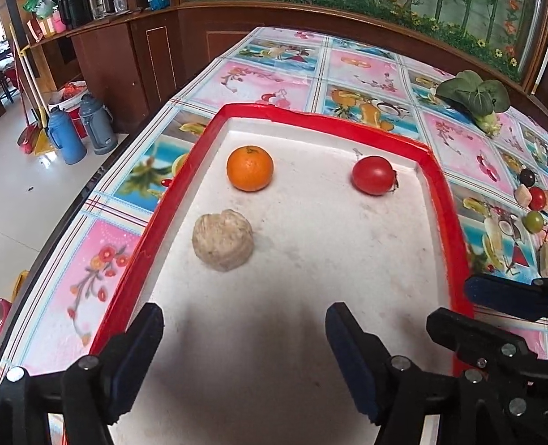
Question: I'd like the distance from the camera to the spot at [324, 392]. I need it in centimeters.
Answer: 12.7 centimeters.

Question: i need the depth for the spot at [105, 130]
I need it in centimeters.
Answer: 123.7 centimeters.

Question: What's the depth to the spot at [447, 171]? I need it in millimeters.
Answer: 255 millimeters.

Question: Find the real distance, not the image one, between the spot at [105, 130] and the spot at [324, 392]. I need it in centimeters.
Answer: 157.1 centimeters.

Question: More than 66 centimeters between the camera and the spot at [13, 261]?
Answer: Yes.

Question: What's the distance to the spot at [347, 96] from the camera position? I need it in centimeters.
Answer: 32.6 centimeters.

